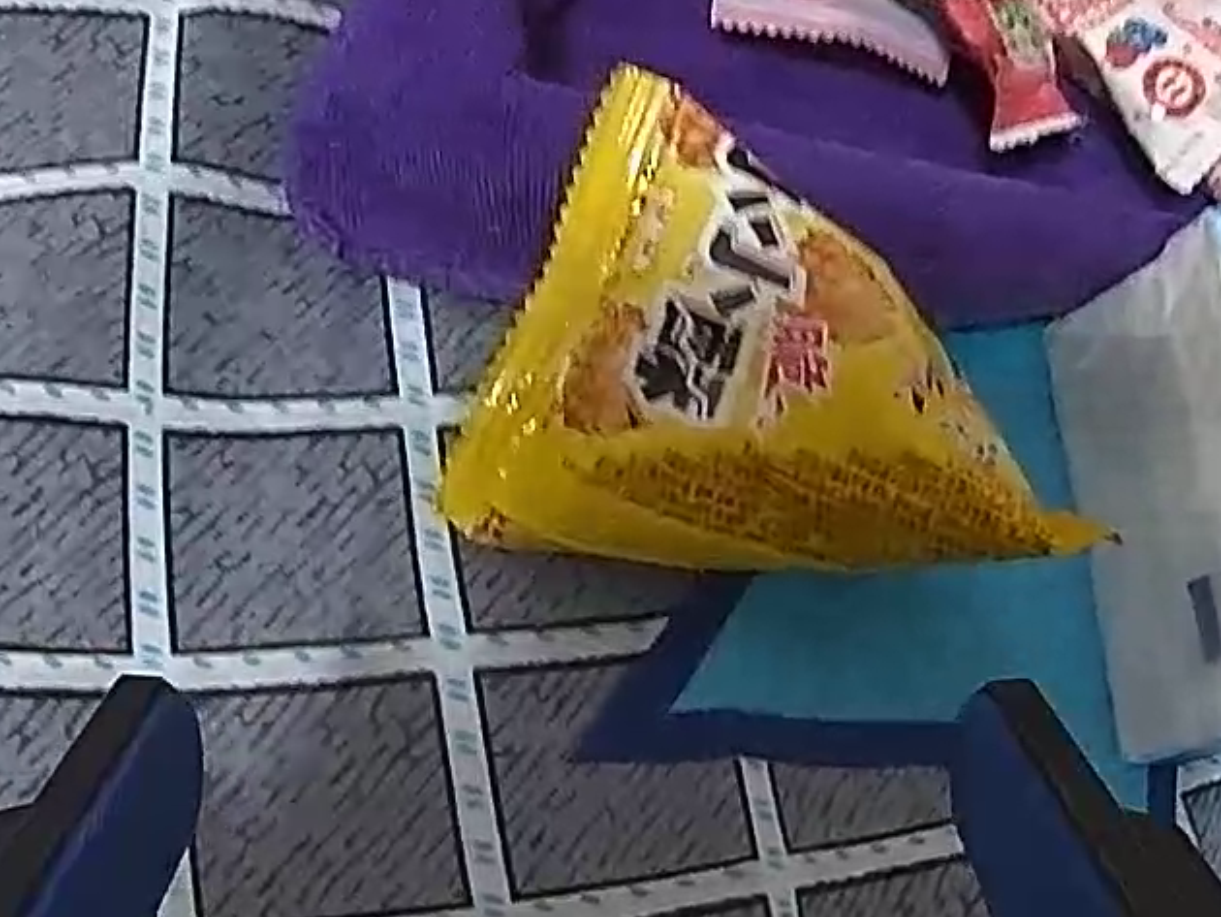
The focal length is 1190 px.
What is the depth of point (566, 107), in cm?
17.1
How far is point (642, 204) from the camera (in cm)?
16.5
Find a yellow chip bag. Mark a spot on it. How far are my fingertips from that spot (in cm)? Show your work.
Where the fingertips would meet: at (574, 691), depth ≈ 13.1 cm
Yellow chip bag: at (735, 394), depth ≈ 15.3 cm
Ahead = object depth − fingertip depth = 15.3 − 13.1 = 2.2 cm
Right of the fingertips ≈ 2.1 cm
Down from the fingertips ≈ -3.3 cm
Distance = √(ahead² + right² + down²) = √(2.2² + 2.1² + (-3.3)²) = 4.5 cm
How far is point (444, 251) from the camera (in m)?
0.18
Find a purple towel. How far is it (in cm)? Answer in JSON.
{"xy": [580, 6], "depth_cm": 22.9}
